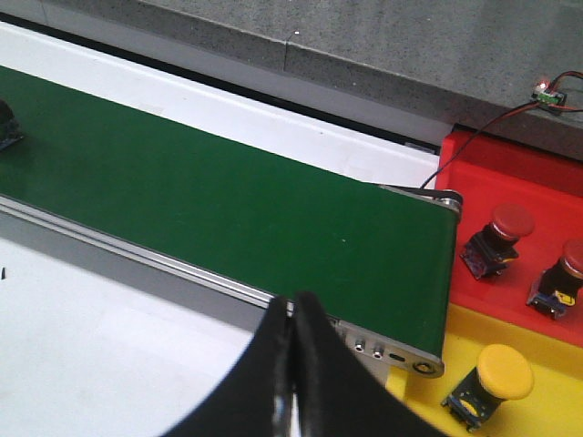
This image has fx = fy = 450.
Tell me if the surface at [346, 37] is beyond 0.9 metres from the camera. True or false?
Answer: False
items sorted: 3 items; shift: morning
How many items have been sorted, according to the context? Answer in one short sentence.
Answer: 3 items have been sorted.
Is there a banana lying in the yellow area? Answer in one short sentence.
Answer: No, there is no banana in the yellow area.
How far away does the red tray seen at [510, 177] sit from the point where this was shot? No need to be exact. Answer in a sentence.
Answer: That's 0.56 metres.
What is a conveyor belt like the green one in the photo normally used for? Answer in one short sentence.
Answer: It is normally used to carry items from one place to another.
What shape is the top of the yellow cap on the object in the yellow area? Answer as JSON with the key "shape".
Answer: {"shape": "round"}
